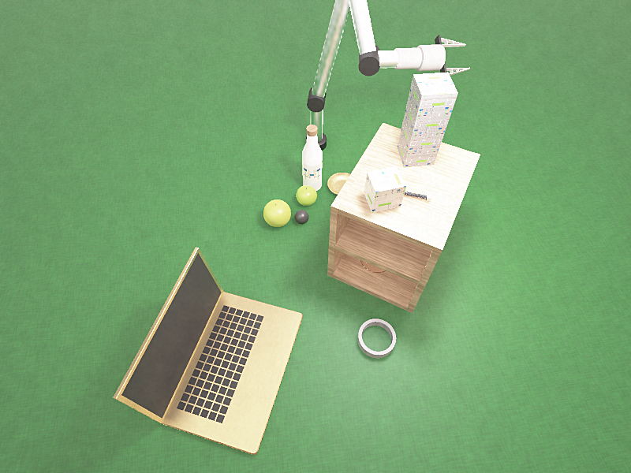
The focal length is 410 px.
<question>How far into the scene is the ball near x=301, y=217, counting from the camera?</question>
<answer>119.0 centimeters</answer>
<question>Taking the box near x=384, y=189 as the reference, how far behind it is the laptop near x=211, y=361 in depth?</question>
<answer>16.6 centimeters</answer>
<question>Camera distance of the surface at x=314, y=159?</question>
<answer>118.1 centimeters</answer>
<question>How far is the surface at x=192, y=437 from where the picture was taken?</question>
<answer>89.4 centimeters</answer>
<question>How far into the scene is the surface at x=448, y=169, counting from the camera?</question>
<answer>93.3 centimeters</answer>
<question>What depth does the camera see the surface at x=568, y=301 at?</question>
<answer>108.0 centimeters</answer>
